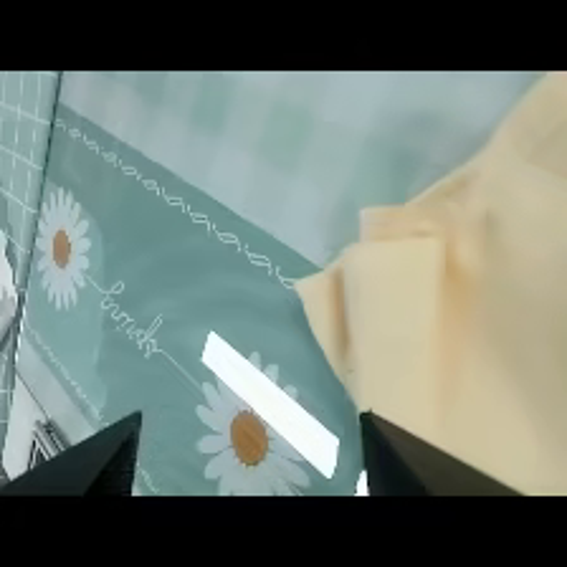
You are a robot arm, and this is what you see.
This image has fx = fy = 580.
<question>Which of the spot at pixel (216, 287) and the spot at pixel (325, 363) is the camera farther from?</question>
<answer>spot at pixel (216, 287)</answer>
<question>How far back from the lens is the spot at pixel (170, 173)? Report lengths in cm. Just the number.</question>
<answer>44.1</answer>
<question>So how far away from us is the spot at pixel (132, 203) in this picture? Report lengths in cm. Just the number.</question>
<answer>48.5</answer>
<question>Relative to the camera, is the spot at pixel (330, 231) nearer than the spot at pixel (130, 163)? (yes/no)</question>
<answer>Yes</answer>
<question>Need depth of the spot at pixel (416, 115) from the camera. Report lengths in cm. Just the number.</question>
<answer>28.4</answer>
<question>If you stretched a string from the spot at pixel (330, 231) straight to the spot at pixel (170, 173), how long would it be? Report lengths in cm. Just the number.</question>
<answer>16.5</answer>
